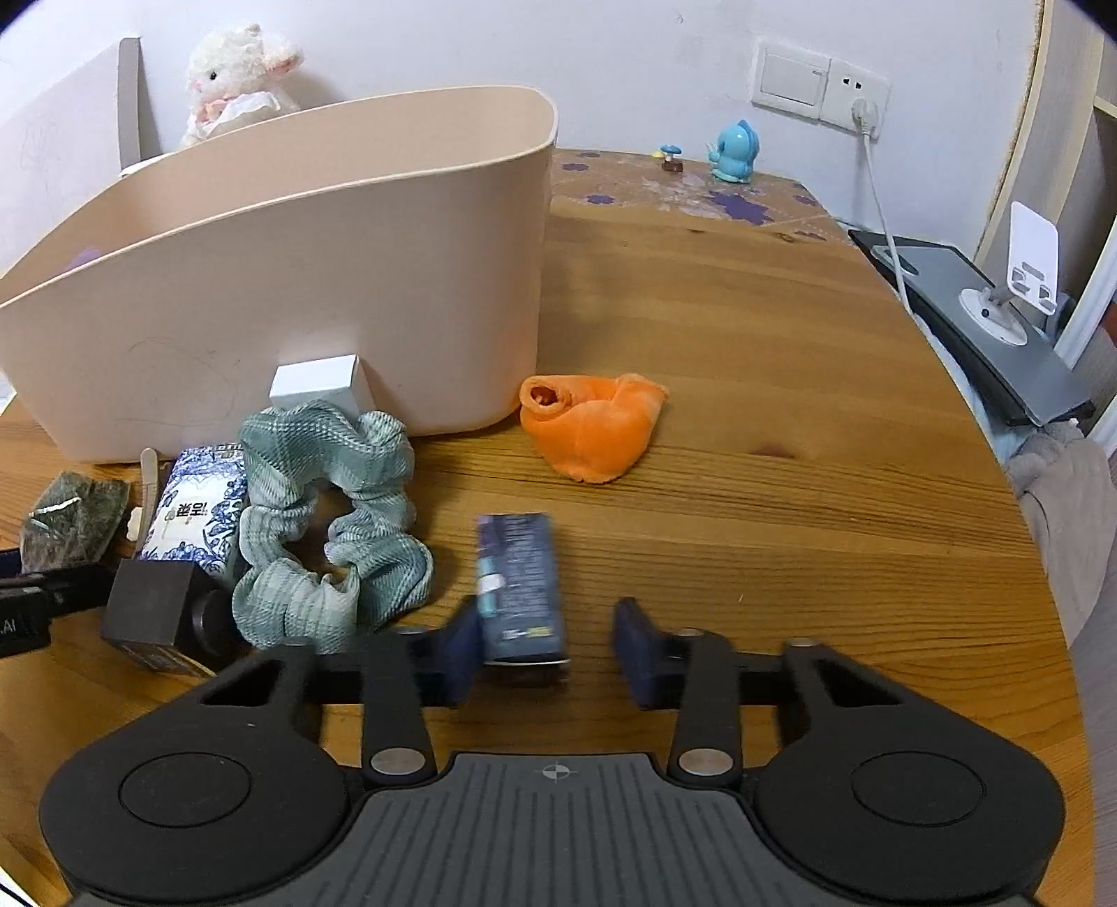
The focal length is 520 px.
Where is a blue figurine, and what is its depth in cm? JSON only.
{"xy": [734, 151], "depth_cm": 44.2}
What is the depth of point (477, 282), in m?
0.157
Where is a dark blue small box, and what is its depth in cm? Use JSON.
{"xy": [521, 587], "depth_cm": 14.6}
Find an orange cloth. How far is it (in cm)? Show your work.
Position in the image: (594, 426)
Edges: (524, 430), (656, 428)
Span in pixels = sqrt((656 - 524)**2 + (430 - 428)**2) = 132 px
True span ~ 5.4 cm
Distance = focal length * true span / span in pixels = 520 * 5.4 / 132 = 21.3 cm
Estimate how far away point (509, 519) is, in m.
0.176
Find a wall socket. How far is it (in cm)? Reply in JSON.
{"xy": [859, 91], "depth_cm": 40.1}
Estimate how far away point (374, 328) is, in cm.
16.0
